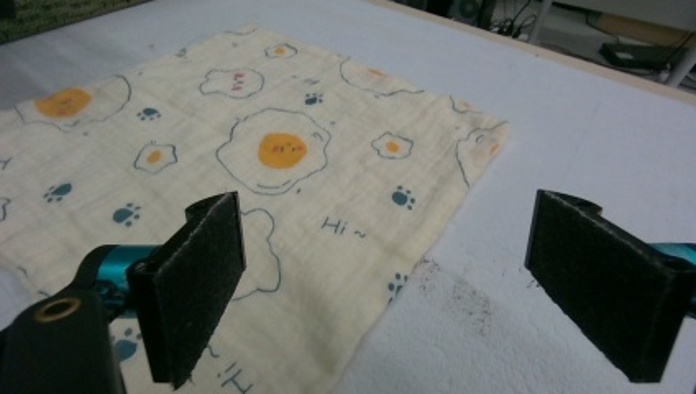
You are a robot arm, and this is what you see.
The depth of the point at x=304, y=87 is 297 mm.
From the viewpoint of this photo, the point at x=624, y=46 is 1802 mm away.
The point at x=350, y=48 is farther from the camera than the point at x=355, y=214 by 146 mm.
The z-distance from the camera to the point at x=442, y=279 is 179 mm.
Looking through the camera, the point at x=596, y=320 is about 76 mm away.
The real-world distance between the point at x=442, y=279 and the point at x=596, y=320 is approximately 104 mm.
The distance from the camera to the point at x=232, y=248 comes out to 95 mm.
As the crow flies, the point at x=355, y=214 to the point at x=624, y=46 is 2269 mm.
